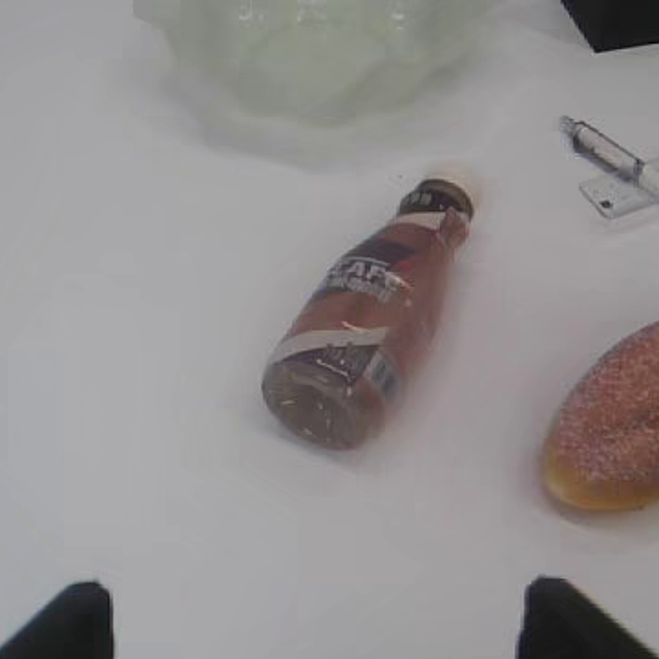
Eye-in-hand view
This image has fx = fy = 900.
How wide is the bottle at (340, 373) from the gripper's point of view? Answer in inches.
2.2in

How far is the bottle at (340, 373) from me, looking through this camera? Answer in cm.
36.7cm

